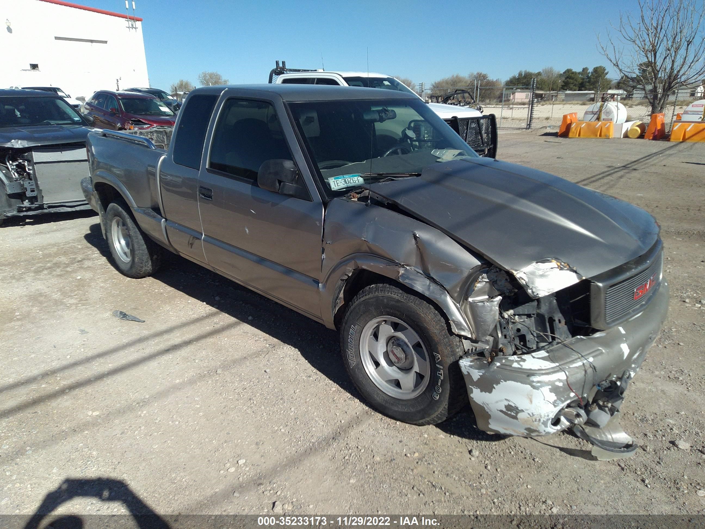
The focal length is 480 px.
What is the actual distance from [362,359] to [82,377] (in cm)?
218

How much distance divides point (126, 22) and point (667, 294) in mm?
48958

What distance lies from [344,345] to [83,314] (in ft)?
9.86

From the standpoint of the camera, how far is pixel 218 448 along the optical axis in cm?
289

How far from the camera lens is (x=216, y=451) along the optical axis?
9.42ft

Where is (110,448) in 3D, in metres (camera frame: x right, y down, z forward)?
(-1.45, 1.10, 2.90)

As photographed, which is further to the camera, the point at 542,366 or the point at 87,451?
the point at 87,451

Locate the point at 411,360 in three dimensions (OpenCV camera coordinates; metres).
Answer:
(0.35, 0.58, 2.90)

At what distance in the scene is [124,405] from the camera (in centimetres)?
330

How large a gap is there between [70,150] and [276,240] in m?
5.83

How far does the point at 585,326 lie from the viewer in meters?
2.62

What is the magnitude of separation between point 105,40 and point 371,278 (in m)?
46.8

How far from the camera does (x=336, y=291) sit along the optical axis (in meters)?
3.13

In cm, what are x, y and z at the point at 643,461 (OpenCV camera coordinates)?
(162, 109, 269)

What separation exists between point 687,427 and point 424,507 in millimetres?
1740

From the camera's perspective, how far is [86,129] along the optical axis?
8.12 m

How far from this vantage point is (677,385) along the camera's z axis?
3.32 meters

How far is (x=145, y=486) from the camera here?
262cm

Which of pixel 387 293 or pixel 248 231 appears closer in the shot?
pixel 387 293

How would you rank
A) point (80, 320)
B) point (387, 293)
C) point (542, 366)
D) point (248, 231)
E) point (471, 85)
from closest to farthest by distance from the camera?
1. point (542, 366)
2. point (387, 293)
3. point (248, 231)
4. point (80, 320)
5. point (471, 85)

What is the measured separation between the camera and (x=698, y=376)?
11.2 ft

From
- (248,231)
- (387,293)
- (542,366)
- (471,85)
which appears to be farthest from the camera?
(471,85)

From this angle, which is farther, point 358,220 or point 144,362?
point 144,362
